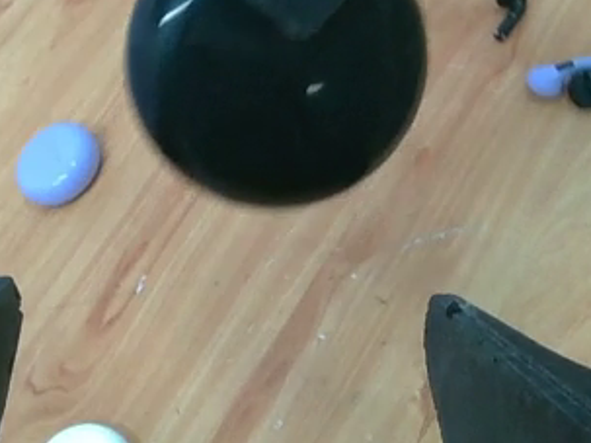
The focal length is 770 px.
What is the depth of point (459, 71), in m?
0.355
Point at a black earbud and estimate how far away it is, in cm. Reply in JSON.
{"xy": [512, 0], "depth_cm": 35.6}
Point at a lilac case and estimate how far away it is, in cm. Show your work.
Location: (59, 162)
Edges: (25, 197), (92, 131)
Apparent span = sqrt((92 - 25)^2 + (197 - 131)^2) = 94 px
Actual span: about 5.1 cm
Depth = focal length * actual span / apparent span = 770 * 5.1 / 94 = 41.8 cm
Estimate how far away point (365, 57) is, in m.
0.115
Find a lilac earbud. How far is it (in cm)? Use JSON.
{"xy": [556, 77], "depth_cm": 31.9}
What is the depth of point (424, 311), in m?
0.301
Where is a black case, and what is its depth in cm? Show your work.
Location: (277, 65)
Edges: (127, 32), (418, 106)
Apparent span = sqrt((418 - 127)^2 + (106 - 32)^2) = 300 px
Actual span: about 4.8 cm
Depth = focal length * actual span / apparent span = 770 * 4.8 / 300 = 12.3 cm
